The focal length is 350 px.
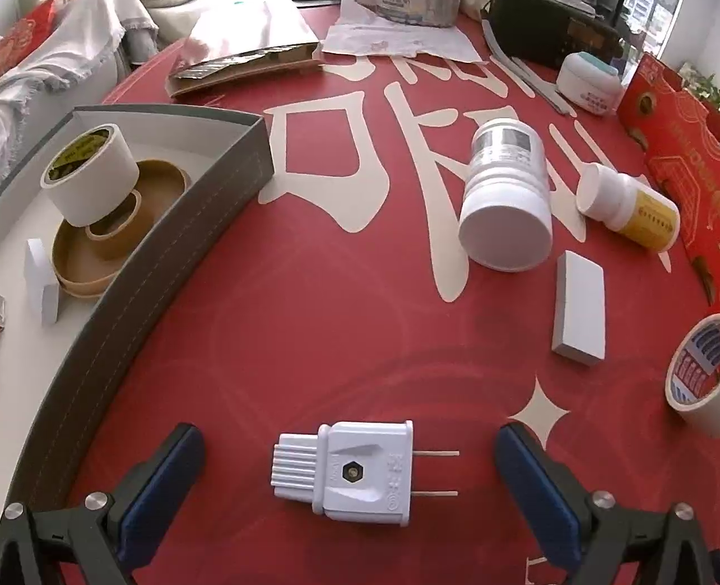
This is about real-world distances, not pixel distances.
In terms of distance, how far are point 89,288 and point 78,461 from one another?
0.240 ft

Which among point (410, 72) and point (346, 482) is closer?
point (346, 482)

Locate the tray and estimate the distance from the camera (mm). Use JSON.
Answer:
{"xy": [223, 216], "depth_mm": 142}

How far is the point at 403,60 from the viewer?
0.25 metres

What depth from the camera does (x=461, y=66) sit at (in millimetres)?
256

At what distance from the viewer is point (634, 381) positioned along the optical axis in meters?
0.12

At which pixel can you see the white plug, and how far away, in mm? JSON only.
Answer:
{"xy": [352, 473], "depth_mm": 88}

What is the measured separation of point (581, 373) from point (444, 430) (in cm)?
6.7

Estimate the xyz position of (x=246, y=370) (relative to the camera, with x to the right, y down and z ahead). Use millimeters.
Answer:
(-41, 28, 118)

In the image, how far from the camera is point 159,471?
0.239ft

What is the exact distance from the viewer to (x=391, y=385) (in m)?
0.12

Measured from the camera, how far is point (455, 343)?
126 mm

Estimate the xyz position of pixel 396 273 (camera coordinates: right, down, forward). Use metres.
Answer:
(0.015, -0.008, 0.140)

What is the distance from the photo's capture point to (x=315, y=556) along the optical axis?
87mm

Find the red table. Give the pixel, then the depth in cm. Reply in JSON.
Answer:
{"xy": [335, 305], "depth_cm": 13.2}

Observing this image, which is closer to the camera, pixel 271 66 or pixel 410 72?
pixel 271 66

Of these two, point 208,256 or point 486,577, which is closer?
point 486,577

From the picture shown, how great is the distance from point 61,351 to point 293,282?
11.7cm

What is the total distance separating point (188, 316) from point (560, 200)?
0.659 ft

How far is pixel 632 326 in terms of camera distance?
0.437 feet
